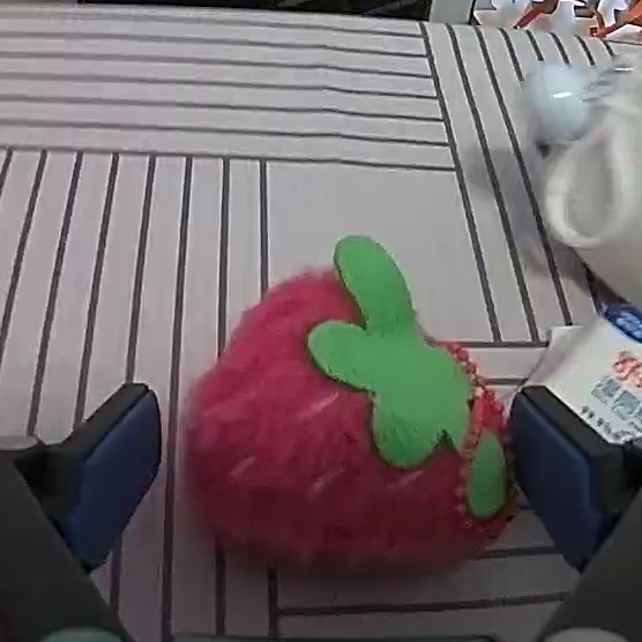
[request] Could a parallel gripper set to 0.039 meters close around the fuzzy red strawberry plush at (345,440)? Reply YES or NO.
[reply] NO
[request] Find the distance between the fuzzy red strawberry plush at (345,440) and the camera.
[reply] Estimated at 0.134 meters.
